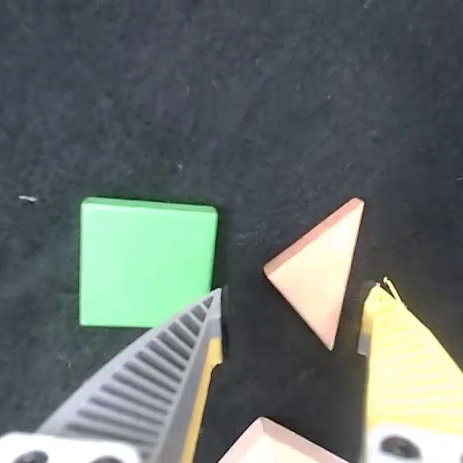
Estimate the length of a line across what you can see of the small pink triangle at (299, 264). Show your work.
Physical size: about 2.4 cm
Opposite edges: (273, 258), (348, 275)
Size in pixels = sqrt((348 - 273)^2 + (275 - 258)^2) = 77 px
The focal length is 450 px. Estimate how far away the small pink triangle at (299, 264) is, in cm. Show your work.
Distance from the camera = focal length * physical size / size in pixels = 450 * 2.4 / 77 = 14.0 cm
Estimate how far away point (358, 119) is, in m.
0.127
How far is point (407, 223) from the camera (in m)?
0.139
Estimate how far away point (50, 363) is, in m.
0.137
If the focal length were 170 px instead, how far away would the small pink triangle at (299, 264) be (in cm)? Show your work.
Distance from the camera = focal length * physical size / size in pixels = 170 * 2.4 / 77 = 5.3 cm
